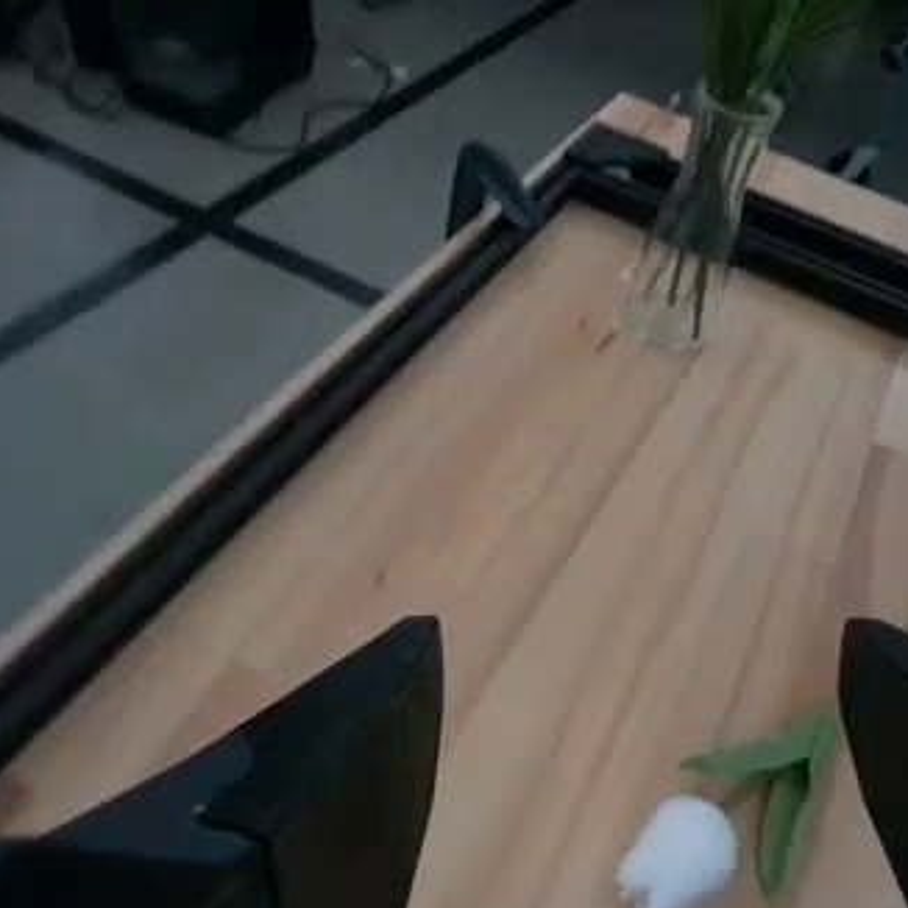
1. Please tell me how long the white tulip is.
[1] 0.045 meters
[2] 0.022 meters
[1] 0.045 meters
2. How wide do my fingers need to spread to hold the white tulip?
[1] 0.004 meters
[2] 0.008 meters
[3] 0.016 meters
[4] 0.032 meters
[4] 0.032 meters
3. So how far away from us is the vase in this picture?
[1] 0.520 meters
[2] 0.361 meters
[1] 0.520 meters
